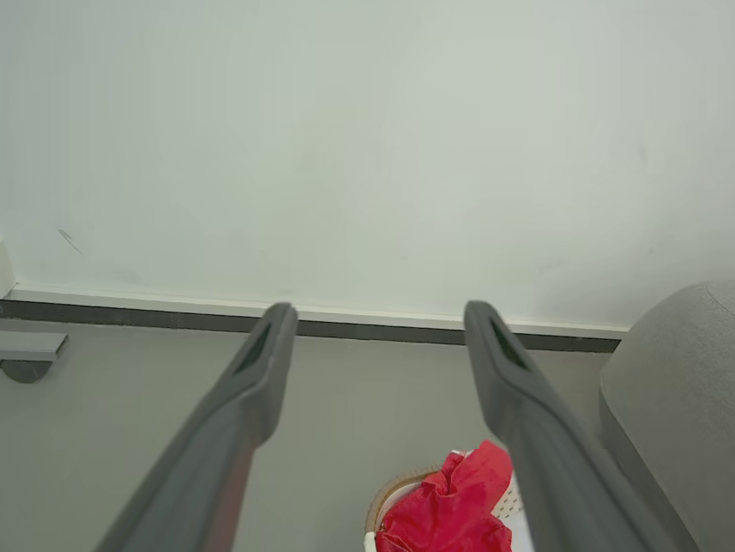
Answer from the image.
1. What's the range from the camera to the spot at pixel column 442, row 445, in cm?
66.2 cm.
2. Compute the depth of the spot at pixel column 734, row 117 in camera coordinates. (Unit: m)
0.655 m.
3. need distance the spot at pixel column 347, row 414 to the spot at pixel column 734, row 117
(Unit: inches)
31.3 in.
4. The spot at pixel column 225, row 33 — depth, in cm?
54.1 cm.
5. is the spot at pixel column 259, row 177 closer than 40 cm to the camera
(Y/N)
N.
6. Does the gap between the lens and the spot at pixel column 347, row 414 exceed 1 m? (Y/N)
N.
